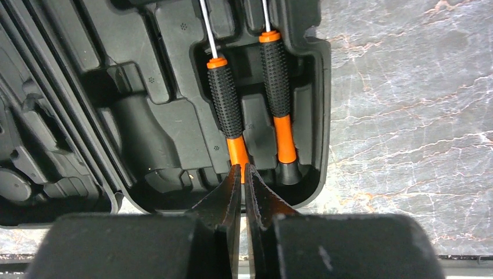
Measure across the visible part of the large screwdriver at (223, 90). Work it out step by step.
Real span ≈ 1.4 cm
Edge pixels: (211, 94), (235, 88)
Span in pixels = √((235 - 211)² + (94 - 88)²) = 25 px
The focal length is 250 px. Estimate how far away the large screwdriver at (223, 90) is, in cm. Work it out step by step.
Distance from the camera = focal length · real span / span in pixels = 250 · 1.4 / 25 = 14.0 cm
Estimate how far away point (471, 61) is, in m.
0.143
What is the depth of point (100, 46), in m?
0.141
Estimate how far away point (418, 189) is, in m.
0.191
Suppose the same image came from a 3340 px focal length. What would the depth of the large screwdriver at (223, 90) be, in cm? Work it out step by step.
Distance from the camera = focal length · real span / span in pixels = 3340 · 1.4 / 25 = 187.0 cm
